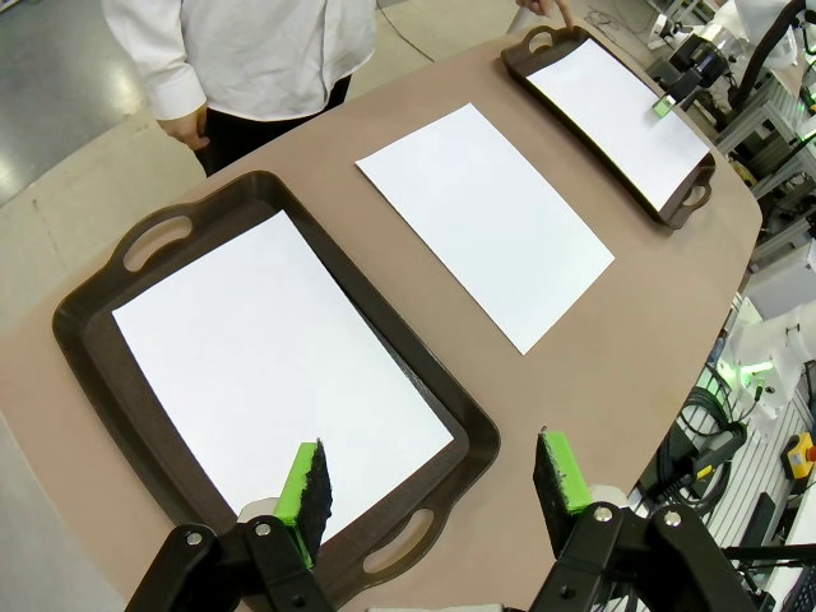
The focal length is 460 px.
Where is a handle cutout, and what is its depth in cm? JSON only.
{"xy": [380, 560], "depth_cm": 38.7}
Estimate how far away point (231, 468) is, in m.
0.38
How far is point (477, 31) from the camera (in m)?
2.09
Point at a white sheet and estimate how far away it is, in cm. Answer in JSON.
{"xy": [655, 149], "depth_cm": 68.9}
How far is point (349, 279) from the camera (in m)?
0.46
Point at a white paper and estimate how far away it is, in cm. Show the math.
Position in the image: (497, 223)
Edges: (416, 131), (569, 307)
Span in pixels = √((569 − 416)² + (307 − 131)²) = 233 px
Real span ≈ 29.5 cm
Distance from the camera = focal length × real span / span in pixels = 460 × 29.5 / 233 = 58.2 cm
